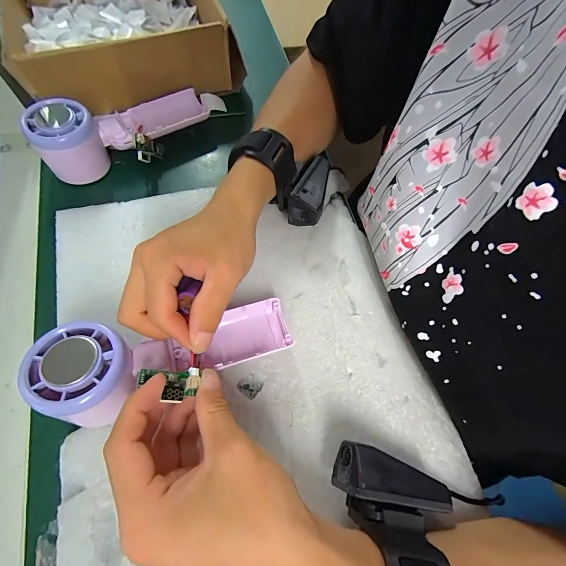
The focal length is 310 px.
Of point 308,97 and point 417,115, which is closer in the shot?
point 417,115

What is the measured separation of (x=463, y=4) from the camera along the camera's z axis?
164mm

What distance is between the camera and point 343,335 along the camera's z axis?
25.5cm

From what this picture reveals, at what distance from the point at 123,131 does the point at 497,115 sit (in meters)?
0.313

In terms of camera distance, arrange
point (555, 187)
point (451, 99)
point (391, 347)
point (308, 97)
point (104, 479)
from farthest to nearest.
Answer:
point (308, 97) > point (391, 347) > point (104, 479) > point (451, 99) > point (555, 187)

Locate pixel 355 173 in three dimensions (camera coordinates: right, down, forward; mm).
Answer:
(84, -125, 354)

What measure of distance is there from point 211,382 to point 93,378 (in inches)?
2.66

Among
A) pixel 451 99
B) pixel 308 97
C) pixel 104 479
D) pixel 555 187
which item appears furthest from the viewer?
pixel 308 97

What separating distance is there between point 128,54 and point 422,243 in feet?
1.069

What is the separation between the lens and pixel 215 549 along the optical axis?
134mm

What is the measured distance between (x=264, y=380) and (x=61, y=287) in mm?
185

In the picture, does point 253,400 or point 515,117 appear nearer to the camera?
point 515,117

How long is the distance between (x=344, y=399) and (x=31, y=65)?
401 millimetres

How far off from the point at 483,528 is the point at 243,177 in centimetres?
29.4

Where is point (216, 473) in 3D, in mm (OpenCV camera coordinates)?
(-32, 92, 148)

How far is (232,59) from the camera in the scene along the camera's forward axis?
345 mm

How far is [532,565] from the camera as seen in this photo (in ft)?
0.548

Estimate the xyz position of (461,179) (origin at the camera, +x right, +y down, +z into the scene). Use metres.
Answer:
(0.111, -0.064, 0.191)

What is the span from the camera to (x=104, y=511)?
200mm

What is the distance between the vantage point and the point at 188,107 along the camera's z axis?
0.345 m

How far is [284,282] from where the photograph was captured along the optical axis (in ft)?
0.900

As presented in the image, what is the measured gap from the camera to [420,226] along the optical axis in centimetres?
21.4

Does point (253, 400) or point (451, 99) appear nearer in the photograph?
point (451, 99)
